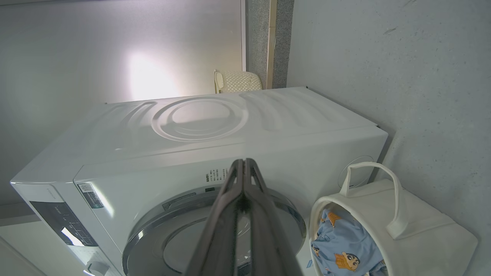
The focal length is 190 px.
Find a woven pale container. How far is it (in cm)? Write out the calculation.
Position in the image: (240, 81)
Opposite edges: (214, 81), (260, 79)
Size in pixels = √((260 − 214)² + (81 − 79)²) = 46 px
Physical size ≈ 25.2 cm
Distance from the camera = focal length × physical size ÷ size in pixels = 190 × 25.2 ÷ 46 = 104.1 cm
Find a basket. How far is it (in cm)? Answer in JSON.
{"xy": [421, 226], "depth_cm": 33.7}
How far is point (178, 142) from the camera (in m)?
0.418
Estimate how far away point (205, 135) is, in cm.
45.0
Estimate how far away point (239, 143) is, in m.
0.420
